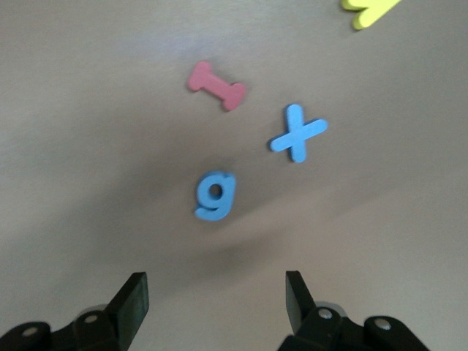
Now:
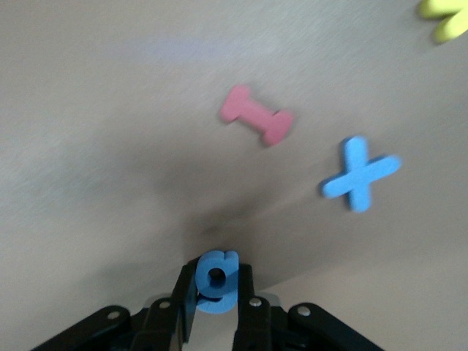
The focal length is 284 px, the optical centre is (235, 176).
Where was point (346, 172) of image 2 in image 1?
[288, 131]
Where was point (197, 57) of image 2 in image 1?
[167, 35]
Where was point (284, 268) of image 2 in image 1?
[241, 209]
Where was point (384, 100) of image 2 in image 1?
[316, 74]
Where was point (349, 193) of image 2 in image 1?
[290, 148]
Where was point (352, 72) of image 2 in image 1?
[292, 51]
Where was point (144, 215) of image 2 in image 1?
[125, 170]
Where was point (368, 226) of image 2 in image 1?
[305, 174]
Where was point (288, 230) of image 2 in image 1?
[244, 179]
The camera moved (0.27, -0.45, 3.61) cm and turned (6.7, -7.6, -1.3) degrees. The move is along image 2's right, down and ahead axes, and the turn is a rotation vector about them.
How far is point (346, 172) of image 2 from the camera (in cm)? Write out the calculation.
Match in image 1: (288, 131)
Lens distortion: small
Without the rotation = (288, 131) rotated by (-6.7, 7.6, 1.3) degrees = (328, 165)
Shift in x = 328 − 346 = -18 px
Pixels from centre = 328 − 235 = 93 px
Depth = (focal length × move right − pixels from centre × move ahead) / shift = (284 × 0.27 − 93 × 3.61) / (-18) = (76.68 − 335.73) / (-18) = -259.05 / (-18) = 14.4 cm
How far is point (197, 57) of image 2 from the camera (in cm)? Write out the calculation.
Match in image 1: (167, 35)
Lens distortion: small
Without the rotation = (167, 35) rotated by (-6.7, 7.6, 1.3) degrees = (211, 76)
Shift in y = 76 − 57 = 19 px
Pixels from centre = 76 − 176 = -100 px
Depth = (focal length × move down − pixels from centre × move ahead) / shift = (284 × (-0.45) − (-100) × 3.61) / 19 = (-127.8 − (-361)) / 19 = 233.2 / 19 = 12.3 cm
